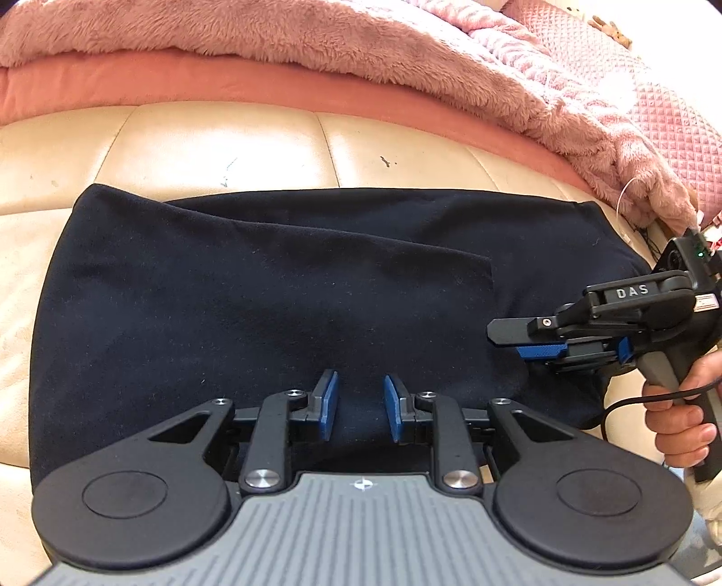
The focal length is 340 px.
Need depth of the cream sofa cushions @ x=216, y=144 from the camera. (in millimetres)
Around 238 mm
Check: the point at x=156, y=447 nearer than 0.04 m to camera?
No
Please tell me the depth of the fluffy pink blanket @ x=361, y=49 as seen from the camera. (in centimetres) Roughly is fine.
Around 33 cm
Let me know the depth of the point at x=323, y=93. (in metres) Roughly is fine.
Around 0.33 m
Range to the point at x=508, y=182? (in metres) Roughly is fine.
Around 0.38 m
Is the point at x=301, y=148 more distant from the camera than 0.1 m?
Yes
